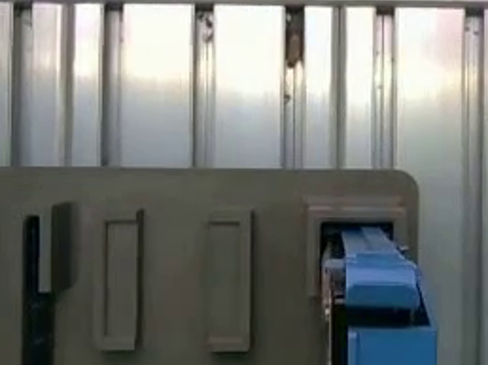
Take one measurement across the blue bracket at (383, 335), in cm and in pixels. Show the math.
Physical size: about 2.0 cm
Opposite edges: (347, 337), (436, 334)
Size in the image = sqrt((436 - 347)^2 + (337 - 334)^2) = 89 px
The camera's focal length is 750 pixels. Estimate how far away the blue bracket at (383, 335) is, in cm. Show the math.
Depth = focal length * physical size / size in the image = 750 * 2.0 / 89 = 16.9 cm
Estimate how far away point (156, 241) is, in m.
0.319
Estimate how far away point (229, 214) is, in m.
0.311
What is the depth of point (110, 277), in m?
0.312
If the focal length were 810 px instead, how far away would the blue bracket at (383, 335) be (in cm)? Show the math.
Depth = focal length * physical size / size in the image = 810 * 2.0 / 89 = 18.2 cm
